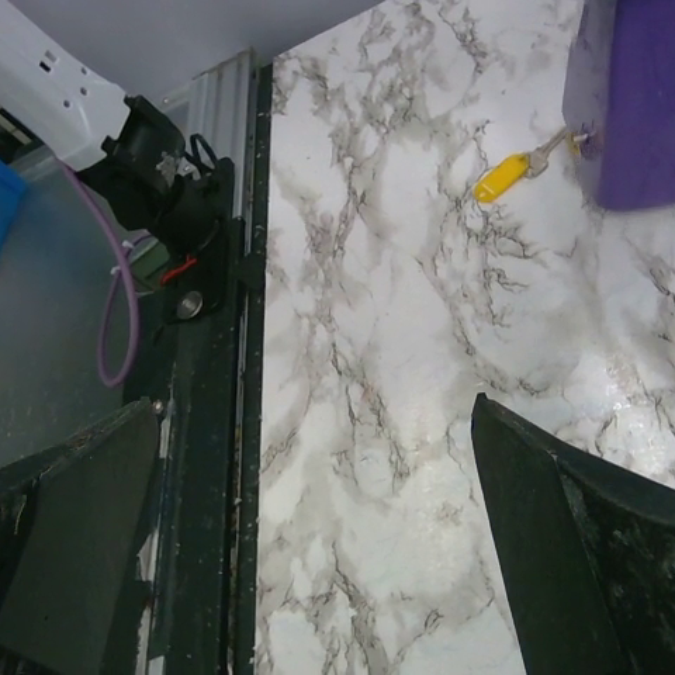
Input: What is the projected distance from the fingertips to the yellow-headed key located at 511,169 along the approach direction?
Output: 29.6 centimeters forward.
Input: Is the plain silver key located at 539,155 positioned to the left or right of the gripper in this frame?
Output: Right, as far as I can tell.
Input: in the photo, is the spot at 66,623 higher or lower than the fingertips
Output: In the photo, the spot at 66,623 appears lower than the fingertips.
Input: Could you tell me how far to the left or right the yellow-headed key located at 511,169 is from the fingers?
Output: That's 14.5 centimeters right.
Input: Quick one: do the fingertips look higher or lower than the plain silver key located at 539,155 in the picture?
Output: The fingertips are lower in the picture.
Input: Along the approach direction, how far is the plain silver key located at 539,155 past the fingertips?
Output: 30.2 centimeters from the fingertips.
